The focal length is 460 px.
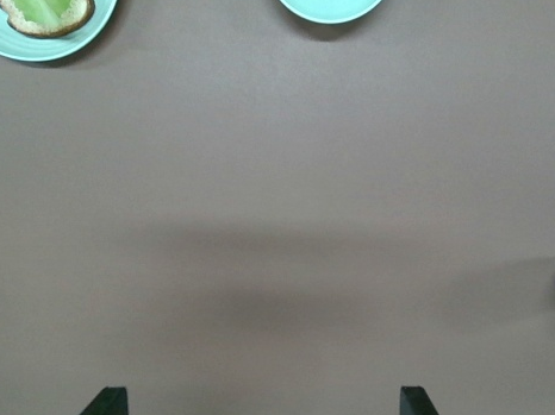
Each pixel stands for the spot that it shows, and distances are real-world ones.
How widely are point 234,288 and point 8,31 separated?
38.0cm

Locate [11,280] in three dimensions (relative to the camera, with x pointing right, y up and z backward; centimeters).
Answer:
(-32.8, -9.0, -57.4)

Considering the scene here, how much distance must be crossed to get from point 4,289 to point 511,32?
2.203 ft

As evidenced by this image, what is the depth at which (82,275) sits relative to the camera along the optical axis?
57.1 cm

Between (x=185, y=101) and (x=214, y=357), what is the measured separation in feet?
1.037

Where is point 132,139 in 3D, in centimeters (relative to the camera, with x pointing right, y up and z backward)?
(-16.6, 7.8, -54.1)

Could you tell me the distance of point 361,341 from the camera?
0.573 m

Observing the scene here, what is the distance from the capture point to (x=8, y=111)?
54.0cm

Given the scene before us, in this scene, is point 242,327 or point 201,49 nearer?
point 201,49

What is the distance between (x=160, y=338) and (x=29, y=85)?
1.100 feet

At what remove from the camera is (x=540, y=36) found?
1.660ft

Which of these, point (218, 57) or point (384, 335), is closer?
point (218, 57)

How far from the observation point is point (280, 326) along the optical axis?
57.3 centimetres

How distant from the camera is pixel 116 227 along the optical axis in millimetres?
559

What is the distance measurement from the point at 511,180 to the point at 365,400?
1.085ft

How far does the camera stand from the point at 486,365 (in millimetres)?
573

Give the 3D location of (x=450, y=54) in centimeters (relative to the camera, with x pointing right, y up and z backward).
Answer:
(19.4, 17.2, -51.3)

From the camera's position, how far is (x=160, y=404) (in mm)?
597

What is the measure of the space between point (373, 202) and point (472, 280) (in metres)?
0.158

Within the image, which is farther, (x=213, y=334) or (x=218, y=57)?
(x=213, y=334)

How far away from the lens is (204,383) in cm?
59.0
